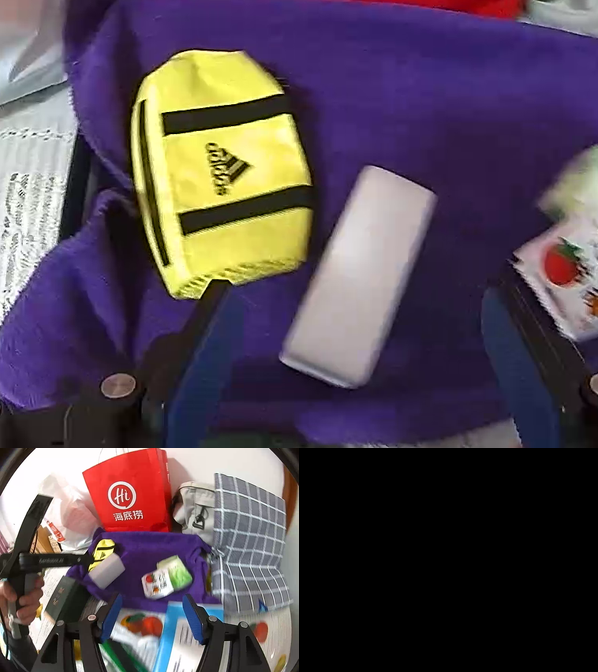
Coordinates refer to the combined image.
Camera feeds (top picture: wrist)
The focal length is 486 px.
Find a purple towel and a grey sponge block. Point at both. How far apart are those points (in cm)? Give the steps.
Purple towel: at (449, 108), depth ~ 27.5 cm
Grey sponge block: at (359, 277), depth ~ 16.7 cm
Gap across the image ~ 8.8 cm
Depth gap = 27.5 - 16.7 = 10.8 cm
Total distance = sqrt(gap across the image**2 + depth gap**2) = sqrt(8.8**2 + 10.8**2) = 13.9 cm
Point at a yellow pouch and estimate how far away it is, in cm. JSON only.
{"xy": [220, 170], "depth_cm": 20.6}
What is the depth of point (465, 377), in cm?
19.9
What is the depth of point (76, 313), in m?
0.157
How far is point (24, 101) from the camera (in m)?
0.224
